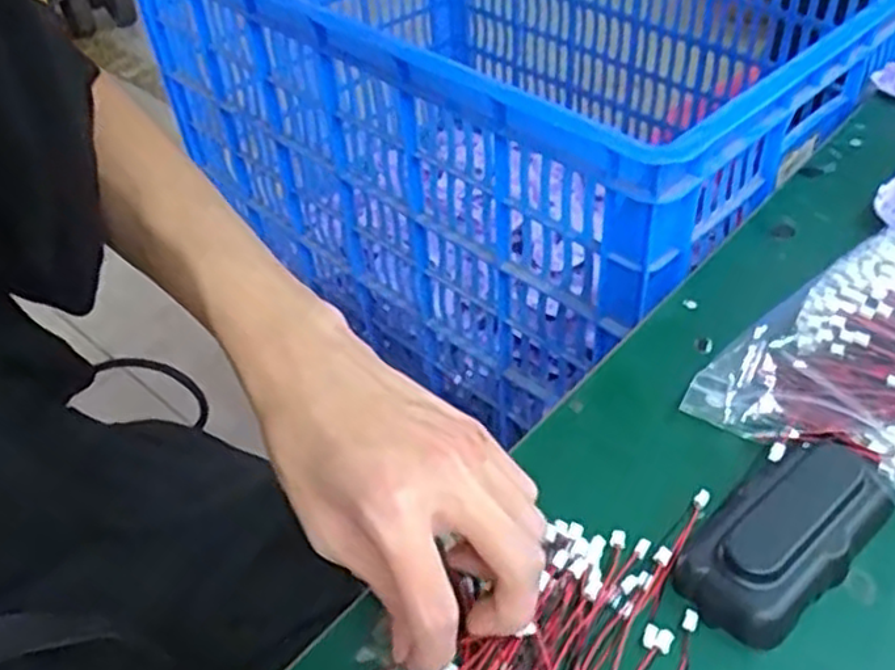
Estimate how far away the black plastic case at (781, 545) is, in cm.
35.5
